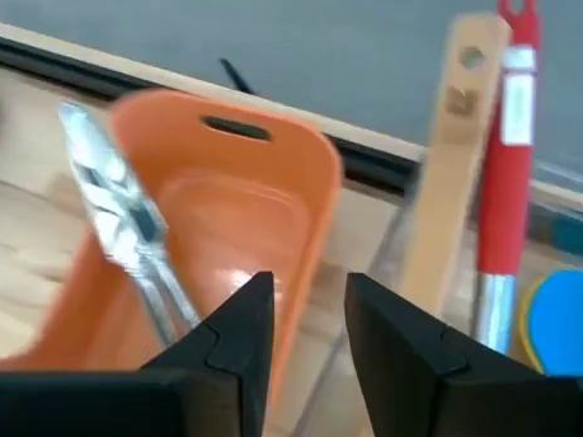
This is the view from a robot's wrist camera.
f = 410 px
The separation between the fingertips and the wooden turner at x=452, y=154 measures 108 mm.
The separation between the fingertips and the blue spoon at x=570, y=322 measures 217 mm.
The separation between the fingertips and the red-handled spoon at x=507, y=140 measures 122 mm.
